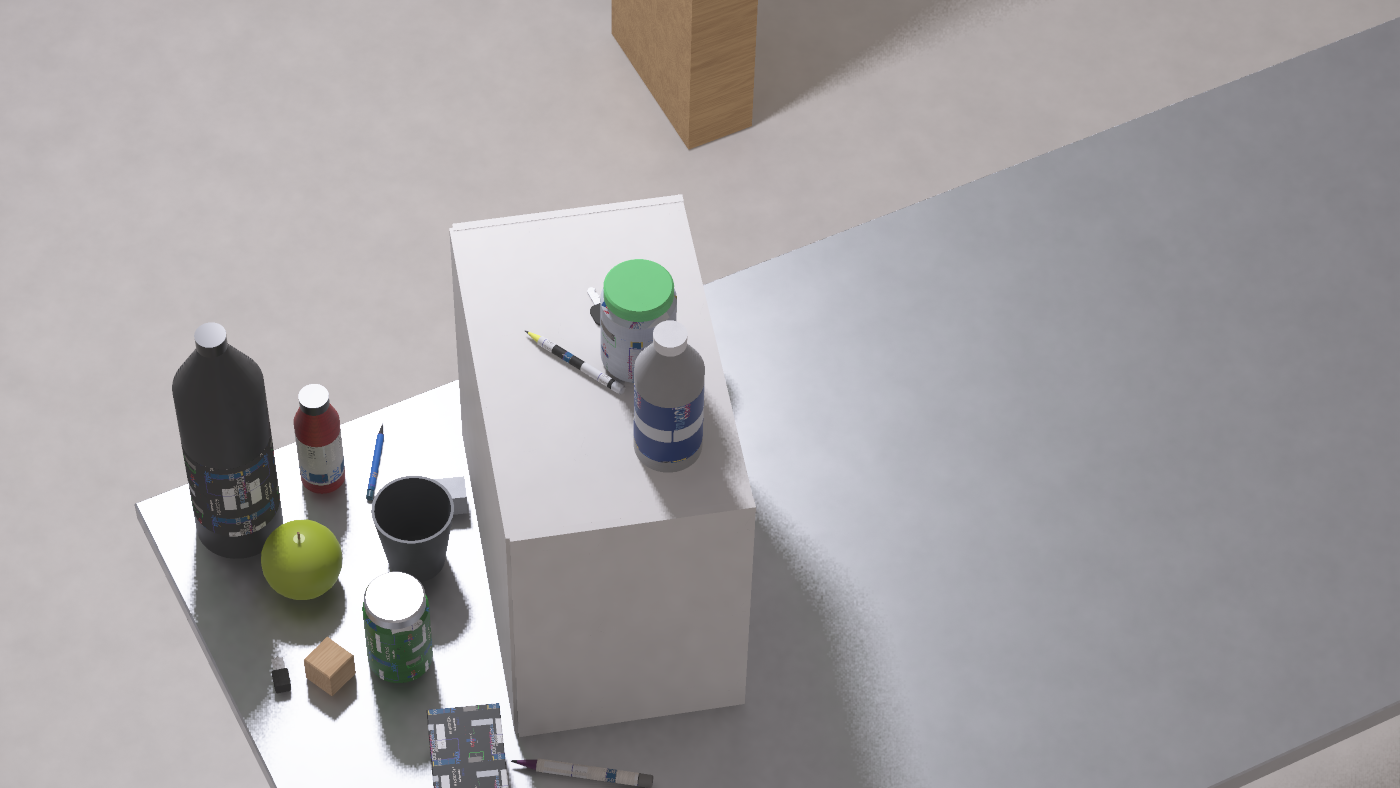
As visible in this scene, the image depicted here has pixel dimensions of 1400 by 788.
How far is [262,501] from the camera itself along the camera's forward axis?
3.349 m

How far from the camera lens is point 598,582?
309.6 centimetres

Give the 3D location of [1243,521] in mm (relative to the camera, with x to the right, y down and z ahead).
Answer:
(555, 130, 3457)

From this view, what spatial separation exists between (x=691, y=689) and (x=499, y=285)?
0.436 m

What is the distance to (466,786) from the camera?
316.9cm

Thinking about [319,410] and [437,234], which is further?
[437,234]

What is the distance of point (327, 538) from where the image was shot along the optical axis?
334.3cm

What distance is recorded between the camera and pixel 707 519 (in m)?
3.046

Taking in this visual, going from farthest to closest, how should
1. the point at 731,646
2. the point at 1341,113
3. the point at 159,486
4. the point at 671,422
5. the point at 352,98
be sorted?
the point at 352,98
the point at 159,486
the point at 1341,113
the point at 731,646
the point at 671,422

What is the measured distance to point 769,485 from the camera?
11.391ft

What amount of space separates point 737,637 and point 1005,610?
0.320 metres

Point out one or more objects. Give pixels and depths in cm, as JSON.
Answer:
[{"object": "plug", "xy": [280, 676], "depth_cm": 330.7}]

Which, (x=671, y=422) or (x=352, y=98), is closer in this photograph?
(x=671, y=422)

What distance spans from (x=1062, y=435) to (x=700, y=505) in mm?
607

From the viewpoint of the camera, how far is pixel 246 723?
3.290 meters

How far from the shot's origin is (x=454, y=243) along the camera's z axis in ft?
10.569

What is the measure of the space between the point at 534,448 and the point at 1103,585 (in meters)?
0.661

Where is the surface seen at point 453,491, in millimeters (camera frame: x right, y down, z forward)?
(-249, 99, 3425)
